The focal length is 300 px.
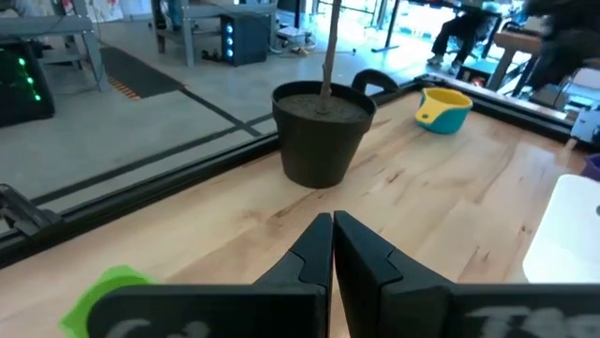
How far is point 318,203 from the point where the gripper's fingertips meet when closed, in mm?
244

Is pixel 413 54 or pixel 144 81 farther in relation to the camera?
pixel 413 54

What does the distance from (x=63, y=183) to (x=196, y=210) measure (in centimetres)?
164.8

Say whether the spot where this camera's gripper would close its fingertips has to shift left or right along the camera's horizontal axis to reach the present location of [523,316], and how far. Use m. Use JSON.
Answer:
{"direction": "right", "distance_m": 0.016}

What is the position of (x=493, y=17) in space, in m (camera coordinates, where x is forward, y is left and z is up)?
(3.301, -2.095, 1.700)

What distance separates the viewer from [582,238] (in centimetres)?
31.2

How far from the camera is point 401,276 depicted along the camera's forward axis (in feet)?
0.201

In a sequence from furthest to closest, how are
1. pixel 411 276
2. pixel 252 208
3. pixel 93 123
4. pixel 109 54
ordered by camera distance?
pixel 109 54, pixel 93 123, pixel 252 208, pixel 411 276

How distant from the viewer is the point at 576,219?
1.013ft

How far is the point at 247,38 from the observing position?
3.348 meters

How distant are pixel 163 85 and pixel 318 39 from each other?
8.401 feet

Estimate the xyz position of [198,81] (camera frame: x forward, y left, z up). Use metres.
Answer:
(2.914, 1.007, 0.875)

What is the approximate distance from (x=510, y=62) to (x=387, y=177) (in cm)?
180.8

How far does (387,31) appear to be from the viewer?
448.2 cm

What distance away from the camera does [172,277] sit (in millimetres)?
256

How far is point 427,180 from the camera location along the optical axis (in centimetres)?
41.6

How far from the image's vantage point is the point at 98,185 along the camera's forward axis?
1.549m

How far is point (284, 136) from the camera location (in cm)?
34.4

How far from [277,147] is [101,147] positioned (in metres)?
1.852

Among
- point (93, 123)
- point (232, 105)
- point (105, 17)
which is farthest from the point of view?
point (105, 17)

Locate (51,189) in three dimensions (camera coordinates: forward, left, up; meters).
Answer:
(1.496, 1.255, -0.084)

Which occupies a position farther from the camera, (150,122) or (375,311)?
(150,122)

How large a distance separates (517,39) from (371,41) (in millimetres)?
3175

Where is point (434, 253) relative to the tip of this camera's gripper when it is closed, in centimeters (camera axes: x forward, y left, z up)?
(19.6, -12.3, -6.3)

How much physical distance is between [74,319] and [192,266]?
0.284 feet

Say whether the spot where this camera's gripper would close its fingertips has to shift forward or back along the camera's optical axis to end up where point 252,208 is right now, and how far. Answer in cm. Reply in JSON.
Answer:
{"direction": "forward", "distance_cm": 22.5}

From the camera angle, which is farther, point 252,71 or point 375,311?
point 252,71
